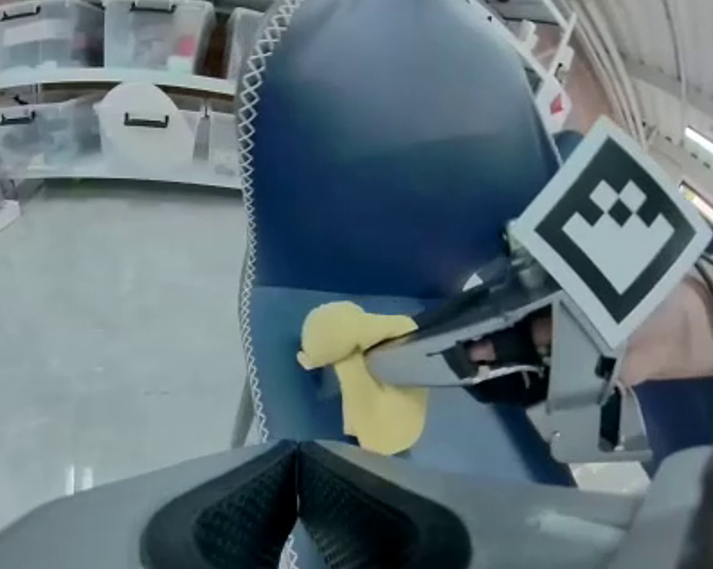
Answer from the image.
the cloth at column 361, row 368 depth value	7 inches
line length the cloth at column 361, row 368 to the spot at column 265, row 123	7 inches
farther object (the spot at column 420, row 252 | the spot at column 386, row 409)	the spot at column 420, row 252
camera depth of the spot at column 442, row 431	10 inches
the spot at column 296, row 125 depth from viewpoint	7 inches
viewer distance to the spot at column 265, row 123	6 inches
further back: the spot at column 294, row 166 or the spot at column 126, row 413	the spot at column 126, row 413
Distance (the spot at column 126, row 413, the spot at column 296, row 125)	27 inches
